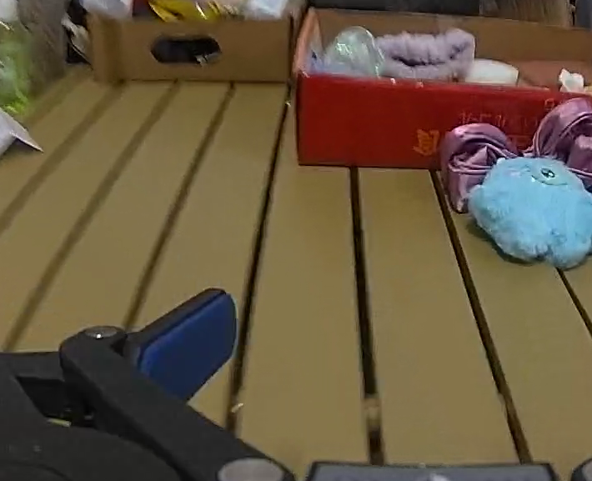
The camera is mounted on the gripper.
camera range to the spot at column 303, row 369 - 28 centimeters
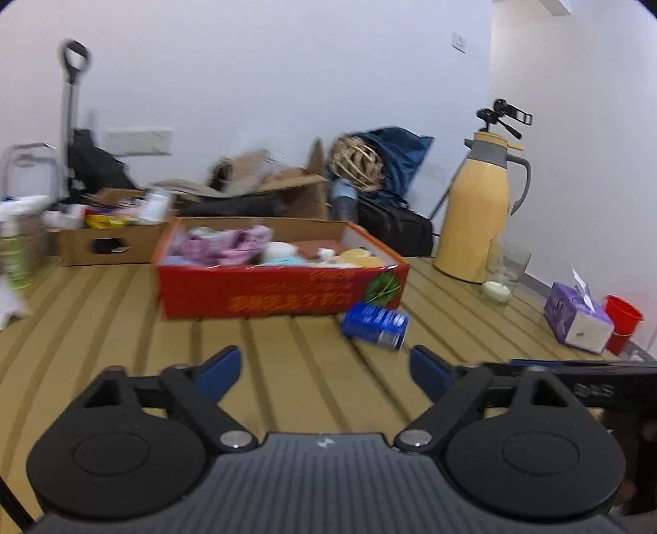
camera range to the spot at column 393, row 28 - 93 centimeters
